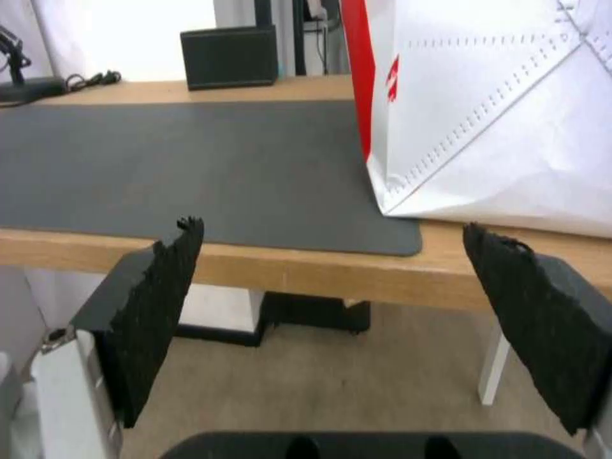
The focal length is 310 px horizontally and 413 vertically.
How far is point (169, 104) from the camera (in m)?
0.61
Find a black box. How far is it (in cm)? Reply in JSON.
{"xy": [224, 58], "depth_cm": 70.2}
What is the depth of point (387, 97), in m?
0.22
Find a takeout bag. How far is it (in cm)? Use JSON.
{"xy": [483, 96], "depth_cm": 19.5}
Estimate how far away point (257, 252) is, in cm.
22.9
